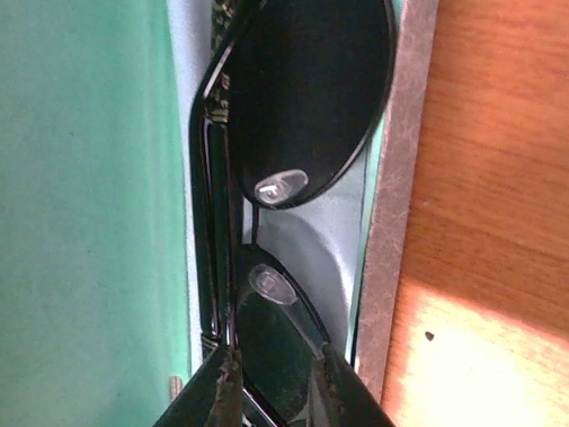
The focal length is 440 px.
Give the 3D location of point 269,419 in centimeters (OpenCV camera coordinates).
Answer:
(-0.4, 6.0, 12.7)

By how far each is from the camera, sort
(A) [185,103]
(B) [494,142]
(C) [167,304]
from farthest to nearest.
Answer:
(C) [167,304], (A) [185,103], (B) [494,142]

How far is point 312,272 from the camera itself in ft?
0.373

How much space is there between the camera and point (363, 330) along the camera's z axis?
10.1 centimetres

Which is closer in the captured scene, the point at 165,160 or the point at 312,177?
the point at 312,177

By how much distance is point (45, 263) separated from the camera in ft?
0.340

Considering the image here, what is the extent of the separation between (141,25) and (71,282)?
0.070 meters

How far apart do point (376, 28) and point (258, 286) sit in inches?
2.77

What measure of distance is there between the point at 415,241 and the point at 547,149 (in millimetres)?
34

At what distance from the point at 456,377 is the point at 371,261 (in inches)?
1.54

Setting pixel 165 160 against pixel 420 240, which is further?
pixel 165 160

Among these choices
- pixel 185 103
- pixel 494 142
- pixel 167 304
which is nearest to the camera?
pixel 494 142

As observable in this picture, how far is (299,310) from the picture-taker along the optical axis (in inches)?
4.53

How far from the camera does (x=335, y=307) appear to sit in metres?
0.111

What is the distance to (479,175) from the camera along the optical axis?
0.093m

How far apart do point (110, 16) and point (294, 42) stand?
4.8cm

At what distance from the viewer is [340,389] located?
72mm

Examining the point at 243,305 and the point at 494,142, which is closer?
the point at 494,142

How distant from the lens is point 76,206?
0.109 meters

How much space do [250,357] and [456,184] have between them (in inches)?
2.95

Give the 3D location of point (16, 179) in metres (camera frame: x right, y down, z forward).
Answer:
(-0.059, -0.007, 0.094)

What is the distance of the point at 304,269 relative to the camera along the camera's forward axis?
115mm

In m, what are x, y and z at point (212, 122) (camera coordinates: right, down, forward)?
(-0.018, -0.022, 0.107)
